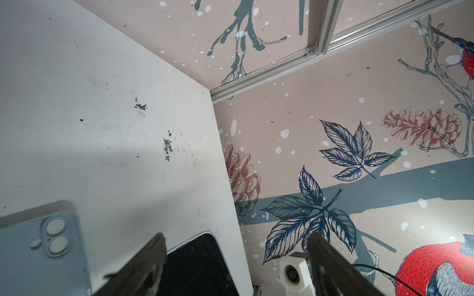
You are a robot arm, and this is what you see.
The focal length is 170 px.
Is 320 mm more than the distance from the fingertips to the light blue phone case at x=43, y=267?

yes

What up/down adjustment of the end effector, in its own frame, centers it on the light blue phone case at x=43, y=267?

84 mm down

